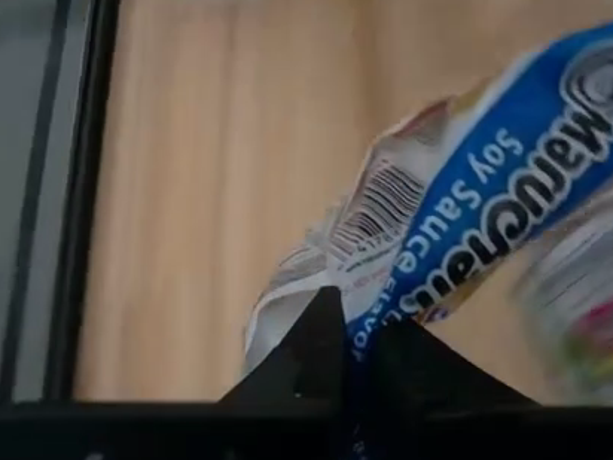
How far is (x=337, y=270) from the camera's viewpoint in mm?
103

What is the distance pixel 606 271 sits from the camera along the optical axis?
23.8 cm

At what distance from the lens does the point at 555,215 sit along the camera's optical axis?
0.278ft

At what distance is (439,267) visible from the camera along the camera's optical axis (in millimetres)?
87

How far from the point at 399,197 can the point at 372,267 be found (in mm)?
15

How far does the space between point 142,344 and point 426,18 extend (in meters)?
0.34

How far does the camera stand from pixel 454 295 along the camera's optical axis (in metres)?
0.09

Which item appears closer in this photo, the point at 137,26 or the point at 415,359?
the point at 415,359

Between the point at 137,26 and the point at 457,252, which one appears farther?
the point at 137,26

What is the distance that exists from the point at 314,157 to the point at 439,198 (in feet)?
0.94

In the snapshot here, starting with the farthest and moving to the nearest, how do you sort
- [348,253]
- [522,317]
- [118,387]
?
[118,387]
[522,317]
[348,253]

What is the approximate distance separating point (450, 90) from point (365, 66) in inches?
2.72

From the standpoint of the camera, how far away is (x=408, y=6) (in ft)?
1.22

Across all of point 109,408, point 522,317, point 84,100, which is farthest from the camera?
point 84,100

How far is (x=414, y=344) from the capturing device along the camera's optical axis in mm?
76

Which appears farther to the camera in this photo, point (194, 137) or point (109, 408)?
point (194, 137)

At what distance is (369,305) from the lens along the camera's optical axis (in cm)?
9.2

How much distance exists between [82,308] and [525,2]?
1.381ft

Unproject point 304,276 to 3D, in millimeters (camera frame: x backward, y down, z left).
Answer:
(-109, 10, 1)

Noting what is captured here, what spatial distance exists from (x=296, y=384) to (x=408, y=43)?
1.153ft

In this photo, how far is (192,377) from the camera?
0.36m

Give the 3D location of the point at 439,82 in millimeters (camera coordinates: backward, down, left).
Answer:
(-350, -107, -97)

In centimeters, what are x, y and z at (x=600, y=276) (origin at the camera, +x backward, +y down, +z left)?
(-23.9, 2.3, -14.7)
